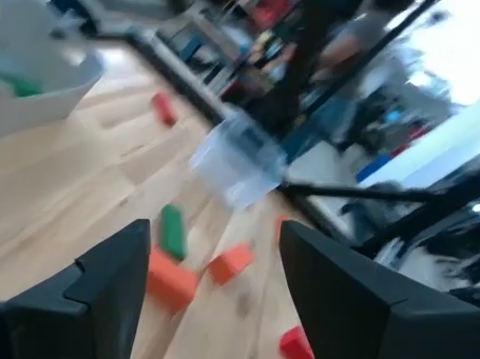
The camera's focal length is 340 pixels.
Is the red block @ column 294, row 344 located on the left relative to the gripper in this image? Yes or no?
no
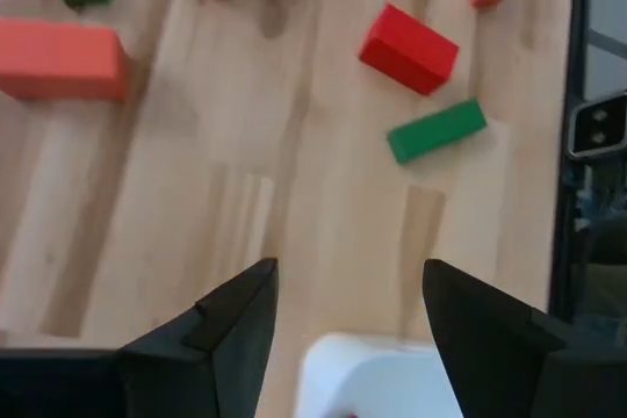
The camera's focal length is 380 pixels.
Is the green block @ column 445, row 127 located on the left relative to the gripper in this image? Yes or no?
no
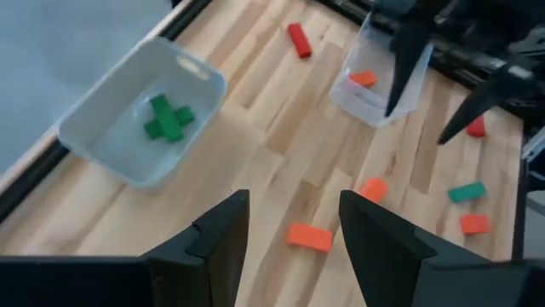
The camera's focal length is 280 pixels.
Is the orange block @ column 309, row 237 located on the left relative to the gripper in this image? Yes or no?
no
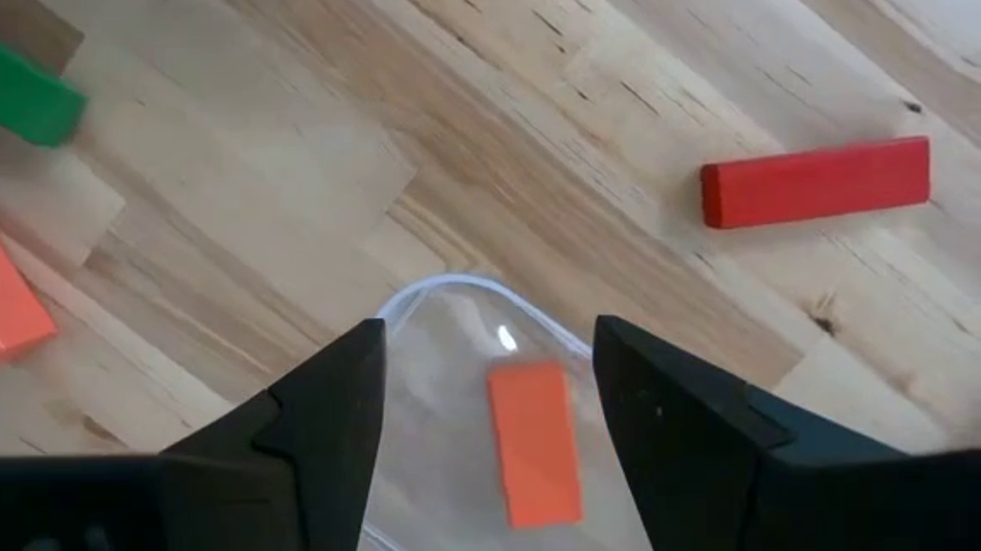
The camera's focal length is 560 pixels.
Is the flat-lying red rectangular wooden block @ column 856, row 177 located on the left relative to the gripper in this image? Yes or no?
no
